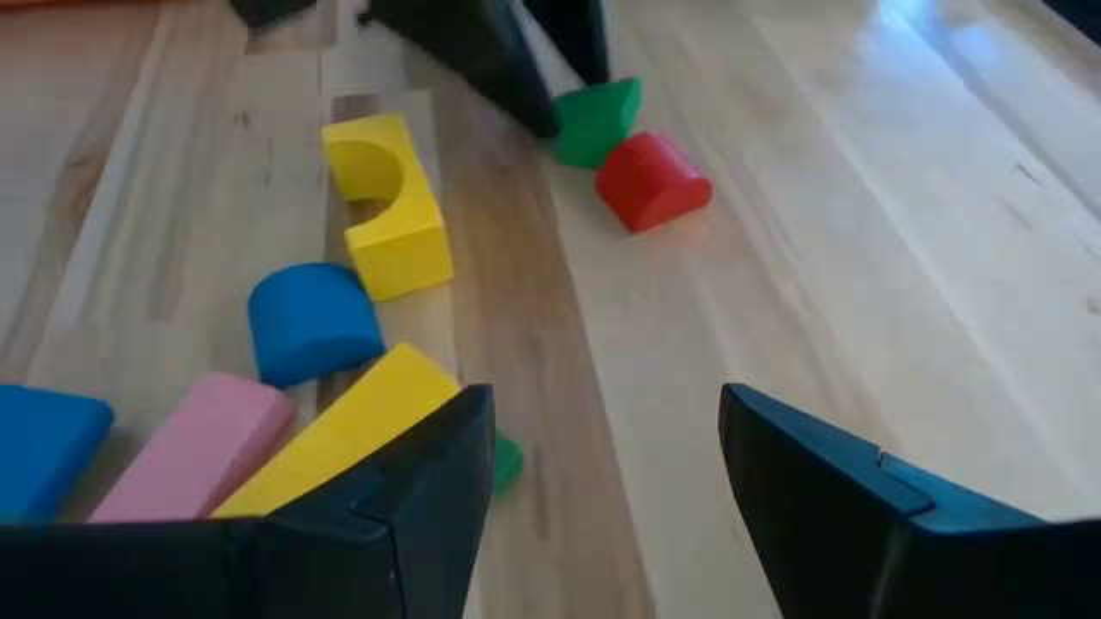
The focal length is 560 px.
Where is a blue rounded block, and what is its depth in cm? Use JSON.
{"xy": [312, 312], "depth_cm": 16.7}
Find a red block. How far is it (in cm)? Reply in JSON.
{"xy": [651, 186], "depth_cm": 20.8}
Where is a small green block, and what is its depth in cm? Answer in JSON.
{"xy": [597, 109], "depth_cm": 22.1}
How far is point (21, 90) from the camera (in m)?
0.247
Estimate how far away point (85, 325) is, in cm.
18.3
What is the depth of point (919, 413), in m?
0.178
